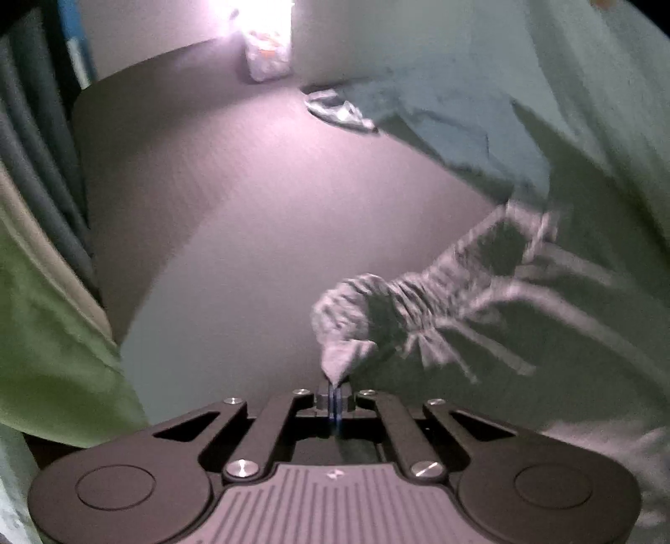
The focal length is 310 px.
spatial distance the white bag at (268, 55) to the crumpled blue garment at (452, 121)	303 millimeters
spatial distance the spot at pixel (129, 91) to the spot at pixel (393, 173)	476 millimeters
spatial distance the spot at pixel (282, 494) to the spot at pixel (100, 116)	576 millimeters
spatial distance the spot at pixel (380, 214) to the spot at pixel (511, 63)	549 millimeters
